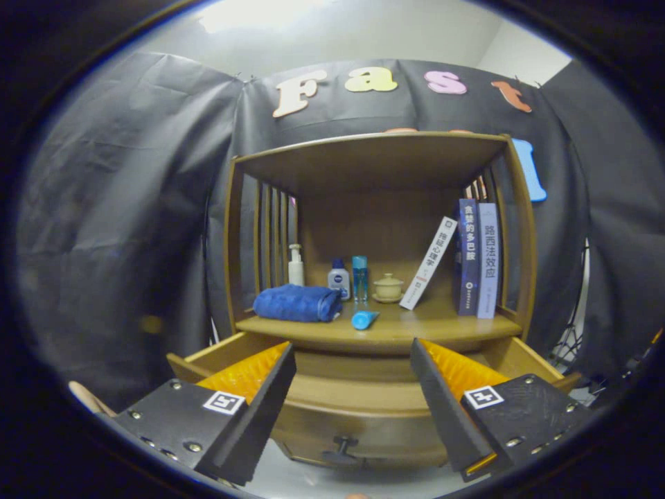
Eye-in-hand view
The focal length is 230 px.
| range the blue tube at (364,319) to the white pump bottle at (296,265) | 12.5 in |
| depth at the lidded cup at (388,286) | 21.9 in |
| the leaning book at (429,264) compared to the white pump bottle at (296,265), nearer | the leaning book |
| direct distance the lidded cup at (388,286)–the folded blue towel at (297,303) | 9.7 in |
| point (175,237) or the blue tube at (364,319) in front | the blue tube at (364,319) |
